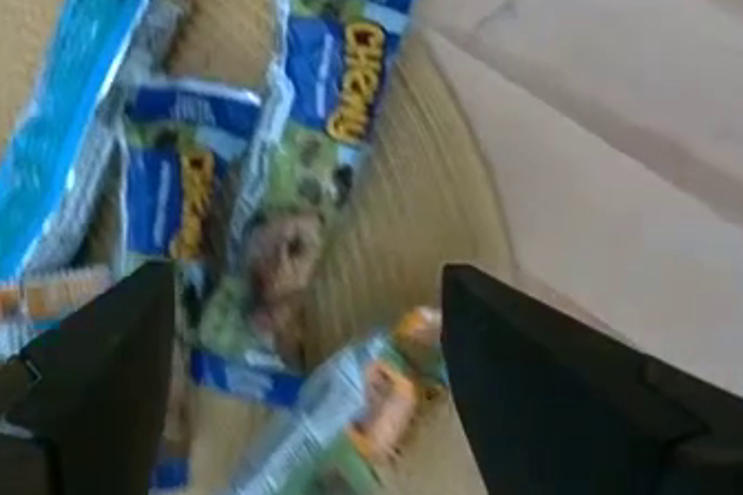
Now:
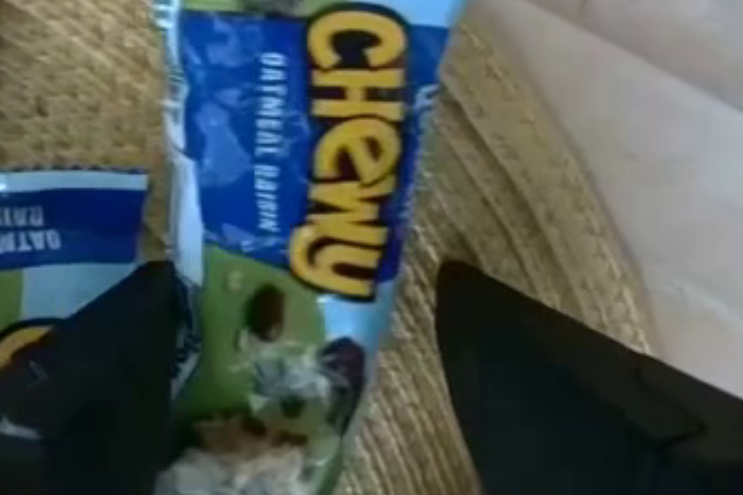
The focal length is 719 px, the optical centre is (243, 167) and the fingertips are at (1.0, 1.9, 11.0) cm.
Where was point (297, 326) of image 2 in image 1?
[324, 160]
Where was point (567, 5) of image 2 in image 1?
[463, 42]
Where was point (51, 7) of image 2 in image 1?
[222, 14]
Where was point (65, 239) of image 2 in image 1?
[217, 119]
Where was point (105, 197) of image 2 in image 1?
[238, 105]
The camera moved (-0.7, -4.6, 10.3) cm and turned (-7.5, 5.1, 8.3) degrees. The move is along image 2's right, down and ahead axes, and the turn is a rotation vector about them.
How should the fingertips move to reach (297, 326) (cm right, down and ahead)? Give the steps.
Match in image 1: (324, 160)
Lens distortion: small
Corrected for the turn = (324, 160) rotated by (7.5, -5.1, -8.3) degrees = (252, 59)
Disparity in y = 59 - 326 = -267 px
Pixels from centre = 59 - 167 = -108 px
Depth = (focal length × move down - pixels from centre × move ahead) / disparity = (719 × (-4.6) - (-108) × 10.3) / (-267) = (-3307.4 - (-1112.4)) / (-267) = -2195 / (-267) = 8.2 cm
Right of the camera = (x - centre x) × depth / focal length = (297 - 243) × 8.2 / 719 = 0.6 cm
Down from the camera = (y - centre y) × depth / focal length = (326 - 167) × 8.2 / 719 = 1.8 cm
From the fingertips = (right, down, depth) - fingertips = (0.6, 1.8, 8.2) - (1.0, 1.9, 11.0) = (-0.4, -0.1, -2.8) cm
Would closing now pinch that exact spot? maybe
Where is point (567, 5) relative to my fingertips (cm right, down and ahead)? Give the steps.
Match in image 1: (463, 42)
Lens distortion: small
Corrected for the turn = (463, 42) rotated by (7.5, -5.1, -8.3) degrees = (374, -80)
Disparity in x = 374 - 567 = -193 px
Pixels from centre = 374 - 243 = 131 px
Depth = (focal length × move right - pixels from centre × move ahead) / disparity = (719 × (-0.7) - 131 × 10.3) / (-193) = (-503.3 - 1349.3) / (-193) = -1852.6 / (-193) = 9.6 cm
Right of the camera = (x - centre x) × depth / focal length = (567 - 243) × 9.6 / 719 = 4.3 cm
Down from the camera = (y - centre y) × depth / focal length = (5 - 167) × 9.6 / 719 = -2.2 cm
From the fingertips = (right, down, depth) - fingertips = (4.3, -2.2, 9.6) - (1.0, 1.9, 11.0) = (3.3, -4.1, -1.4) cm
Would closing now pinch that exact spot? no
